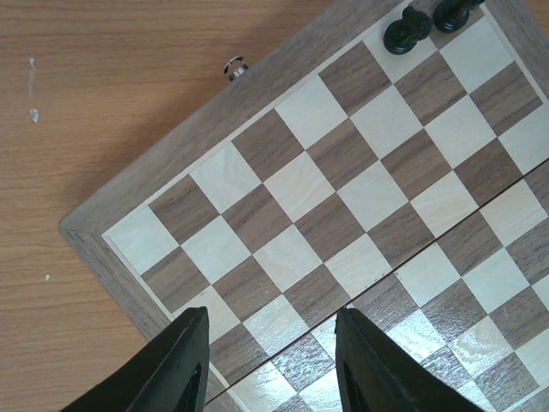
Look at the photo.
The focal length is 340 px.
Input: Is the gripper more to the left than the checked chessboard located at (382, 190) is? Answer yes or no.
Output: Yes
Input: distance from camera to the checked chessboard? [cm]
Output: It's 19.3 centimetres away.
